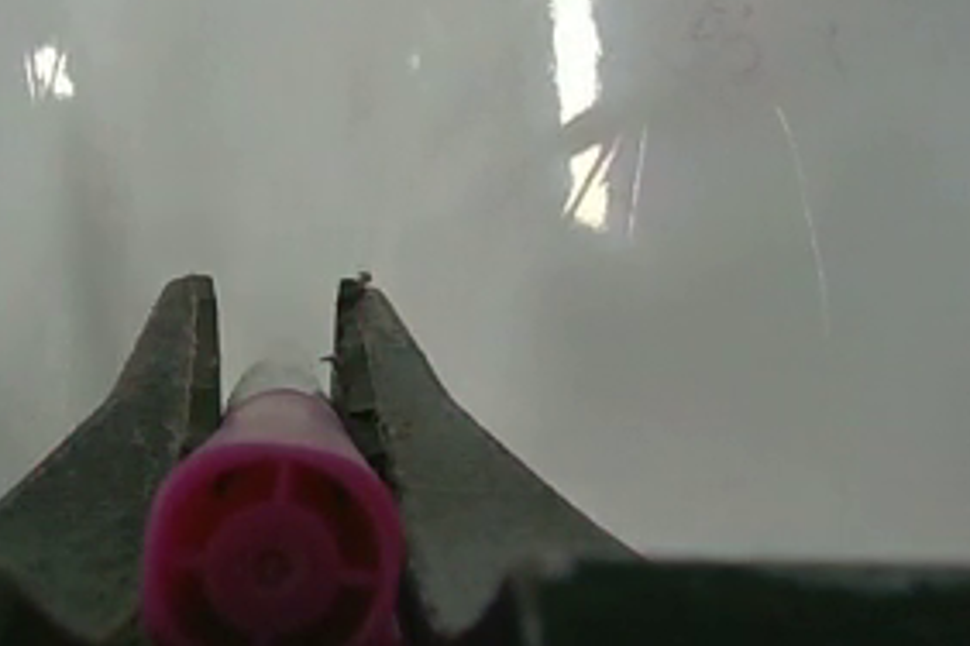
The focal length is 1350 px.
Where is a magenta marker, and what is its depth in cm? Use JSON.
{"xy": [276, 527], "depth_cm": 7.5}
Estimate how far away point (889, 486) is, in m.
0.233
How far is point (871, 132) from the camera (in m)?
0.221
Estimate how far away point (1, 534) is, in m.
0.083
